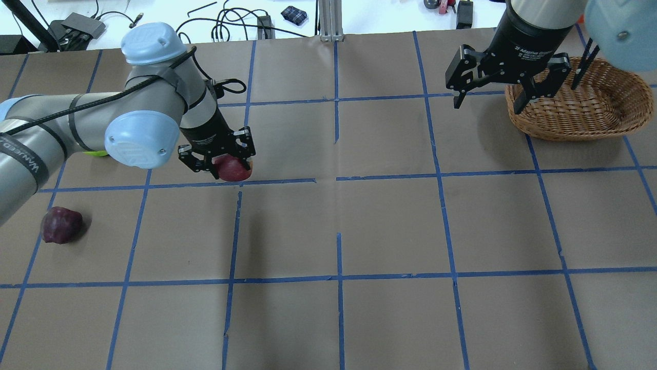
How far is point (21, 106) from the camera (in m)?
0.439
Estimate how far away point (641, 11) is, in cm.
23.9
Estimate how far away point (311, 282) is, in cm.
78.2
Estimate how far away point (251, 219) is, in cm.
85.5
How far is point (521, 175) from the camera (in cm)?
86.2
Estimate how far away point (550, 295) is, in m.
0.747
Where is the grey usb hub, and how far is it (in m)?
(75, 33), 1.230 m
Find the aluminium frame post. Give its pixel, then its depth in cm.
(331, 20), 99.9 cm
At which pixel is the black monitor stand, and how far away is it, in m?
(9, 44), 1.168 m
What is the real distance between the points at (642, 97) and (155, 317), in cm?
123.9
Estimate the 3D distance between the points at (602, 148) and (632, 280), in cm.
31.6
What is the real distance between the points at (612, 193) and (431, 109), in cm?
45.9
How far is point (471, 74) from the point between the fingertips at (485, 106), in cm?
7.4
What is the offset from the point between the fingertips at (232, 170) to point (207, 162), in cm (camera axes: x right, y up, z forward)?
-2.9, 1.4, -7.0
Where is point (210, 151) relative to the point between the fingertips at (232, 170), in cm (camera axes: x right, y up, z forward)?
-1.6, 3.1, -9.4
